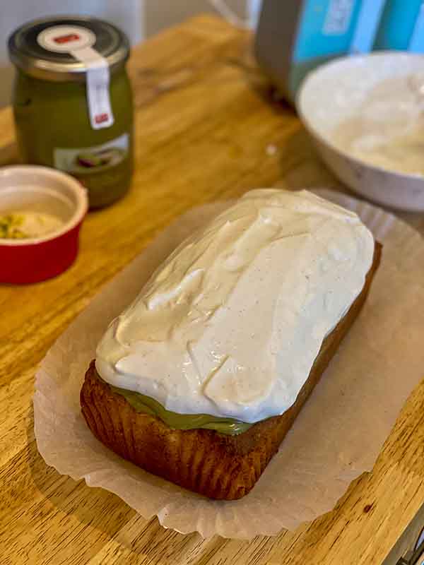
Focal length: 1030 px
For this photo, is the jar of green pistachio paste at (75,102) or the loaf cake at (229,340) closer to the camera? The loaf cake, I think.
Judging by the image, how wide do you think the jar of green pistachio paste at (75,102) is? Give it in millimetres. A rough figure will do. Somewhere near 72 millimeters.
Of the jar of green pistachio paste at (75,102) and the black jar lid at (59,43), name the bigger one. In real life, the jar of green pistachio paste.
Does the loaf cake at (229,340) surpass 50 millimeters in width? yep
